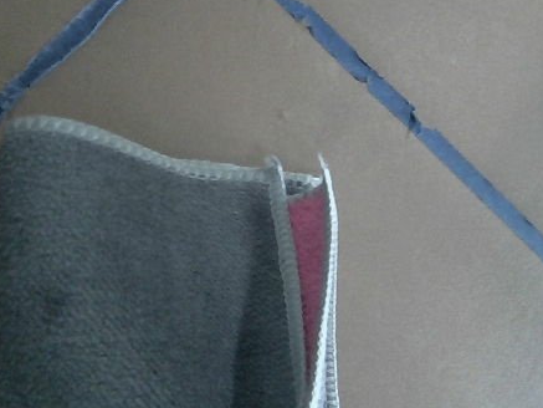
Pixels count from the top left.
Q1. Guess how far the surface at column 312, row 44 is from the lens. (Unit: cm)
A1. About 25.2 centimeters.

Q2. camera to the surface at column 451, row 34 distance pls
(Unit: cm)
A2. About 27.9 centimeters.

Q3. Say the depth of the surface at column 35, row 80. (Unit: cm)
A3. About 20.8 centimeters.

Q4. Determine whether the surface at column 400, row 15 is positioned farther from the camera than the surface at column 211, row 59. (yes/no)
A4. Yes.

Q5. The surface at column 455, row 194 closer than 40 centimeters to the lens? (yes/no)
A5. Yes.

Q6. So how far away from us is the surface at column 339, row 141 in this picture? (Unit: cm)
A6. About 25.2 centimeters.

